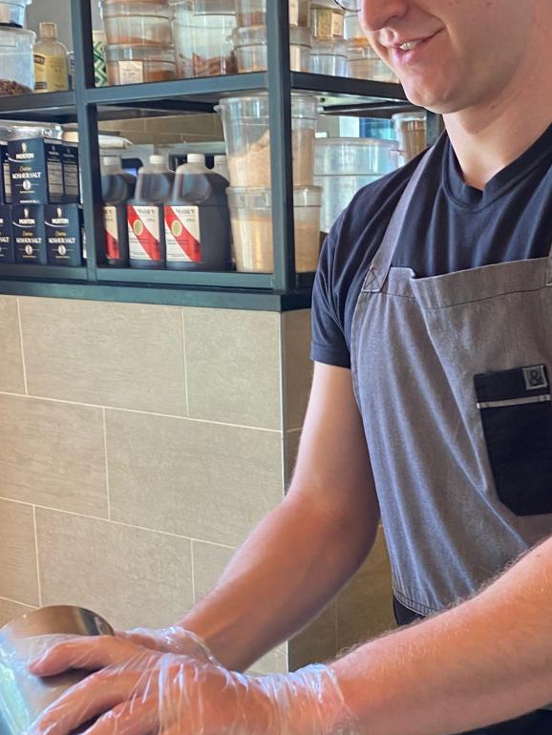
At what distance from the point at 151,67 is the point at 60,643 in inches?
93.1

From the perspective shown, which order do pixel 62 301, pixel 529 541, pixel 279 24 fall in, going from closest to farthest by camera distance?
pixel 529 541
pixel 279 24
pixel 62 301

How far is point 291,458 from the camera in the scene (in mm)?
2751

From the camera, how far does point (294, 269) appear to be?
2735mm

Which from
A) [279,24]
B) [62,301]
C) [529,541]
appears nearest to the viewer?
[529,541]

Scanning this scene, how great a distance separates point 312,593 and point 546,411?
1.16 ft

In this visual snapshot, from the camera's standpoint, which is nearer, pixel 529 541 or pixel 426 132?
pixel 529 541

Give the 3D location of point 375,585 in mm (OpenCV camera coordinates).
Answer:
(252, 551, 3005)

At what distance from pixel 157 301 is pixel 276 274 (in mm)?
360

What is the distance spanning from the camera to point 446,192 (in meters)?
1.25

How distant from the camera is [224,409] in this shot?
9.25 feet

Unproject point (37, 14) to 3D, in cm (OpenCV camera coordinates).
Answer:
(-74, -110, 398)

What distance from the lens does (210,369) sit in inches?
112

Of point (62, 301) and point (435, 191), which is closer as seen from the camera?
point (435, 191)

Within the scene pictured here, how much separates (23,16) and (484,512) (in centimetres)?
265

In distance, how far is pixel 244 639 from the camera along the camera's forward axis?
1201 mm

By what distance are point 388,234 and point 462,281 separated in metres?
0.17

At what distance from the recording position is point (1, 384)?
334 centimetres

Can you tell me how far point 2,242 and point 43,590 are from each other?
37.4 inches

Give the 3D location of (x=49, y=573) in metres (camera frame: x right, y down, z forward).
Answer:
(-0.62, 0.57, 3.31)

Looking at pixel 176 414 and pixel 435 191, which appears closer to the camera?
pixel 435 191

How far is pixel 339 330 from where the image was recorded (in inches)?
52.8

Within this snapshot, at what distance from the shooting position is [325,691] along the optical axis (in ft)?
2.60
